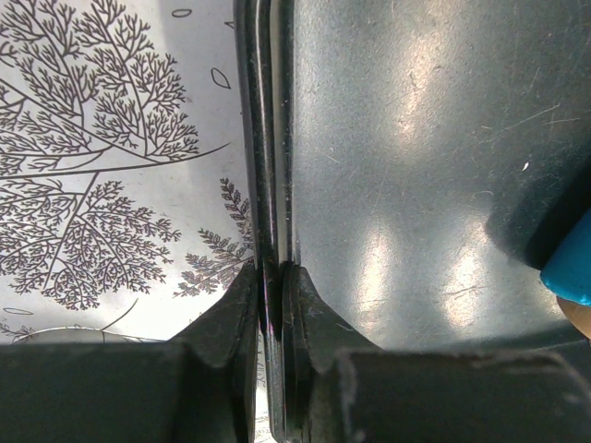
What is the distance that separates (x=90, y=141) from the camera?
110 mm

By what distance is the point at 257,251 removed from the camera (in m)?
0.144

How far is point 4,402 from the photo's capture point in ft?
0.097

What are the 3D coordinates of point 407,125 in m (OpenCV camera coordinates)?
(0.036, -0.031, 0.129)

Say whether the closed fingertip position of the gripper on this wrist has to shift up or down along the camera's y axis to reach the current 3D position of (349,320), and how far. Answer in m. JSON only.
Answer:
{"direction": "down", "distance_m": 0.026}

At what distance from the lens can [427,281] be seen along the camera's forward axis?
180 millimetres

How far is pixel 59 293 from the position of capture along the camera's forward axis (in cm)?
13.8

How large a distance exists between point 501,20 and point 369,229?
78 mm

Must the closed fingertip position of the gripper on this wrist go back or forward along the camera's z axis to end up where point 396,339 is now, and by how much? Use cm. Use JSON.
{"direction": "forward", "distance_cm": 5.4}

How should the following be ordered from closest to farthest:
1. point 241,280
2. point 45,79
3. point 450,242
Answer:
point 45,79 < point 241,280 < point 450,242

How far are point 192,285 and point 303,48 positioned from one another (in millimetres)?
93

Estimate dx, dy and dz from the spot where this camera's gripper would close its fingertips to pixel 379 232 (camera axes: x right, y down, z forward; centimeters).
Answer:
(4.0, -1.6, 0.6)

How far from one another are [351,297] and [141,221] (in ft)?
0.310

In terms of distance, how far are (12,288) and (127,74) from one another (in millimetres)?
88

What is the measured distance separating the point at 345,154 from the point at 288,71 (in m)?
0.034

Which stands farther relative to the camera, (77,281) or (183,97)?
(77,281)

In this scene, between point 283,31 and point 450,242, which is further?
point 450,242

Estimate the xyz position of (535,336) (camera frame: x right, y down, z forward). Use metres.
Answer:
(0.137, 0.066, 0.229)

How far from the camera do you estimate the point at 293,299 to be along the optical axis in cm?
10.5

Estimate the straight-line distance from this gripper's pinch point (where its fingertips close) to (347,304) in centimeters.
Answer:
4.5

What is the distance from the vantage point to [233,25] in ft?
0.331

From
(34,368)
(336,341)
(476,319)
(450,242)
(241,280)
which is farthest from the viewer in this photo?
(476,319)

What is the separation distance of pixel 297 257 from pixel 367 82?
68mm

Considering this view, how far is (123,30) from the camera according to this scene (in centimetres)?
9.6

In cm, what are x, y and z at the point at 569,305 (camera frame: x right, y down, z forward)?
(11.7, 3.6, 17.1)

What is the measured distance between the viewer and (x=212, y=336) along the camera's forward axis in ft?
0.259
